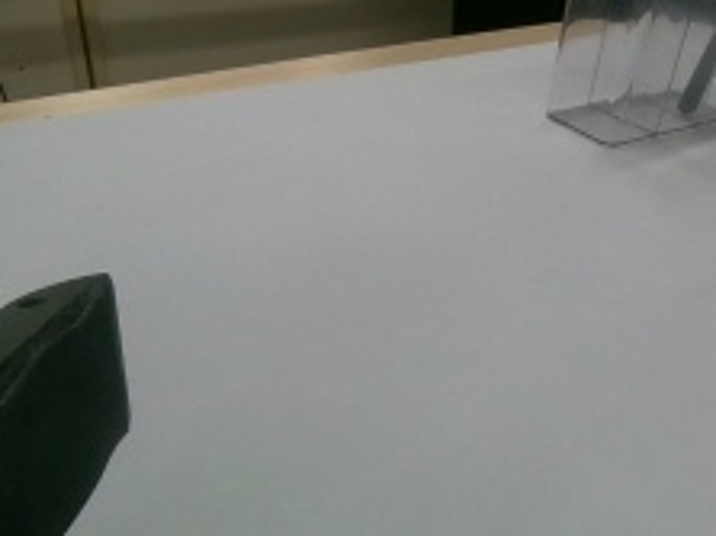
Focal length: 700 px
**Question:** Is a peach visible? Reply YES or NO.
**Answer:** NO

**Question:** what depth is the spot at pixel (467, 476) at
Use cm.
**Answer:** Around 20.7 cm.

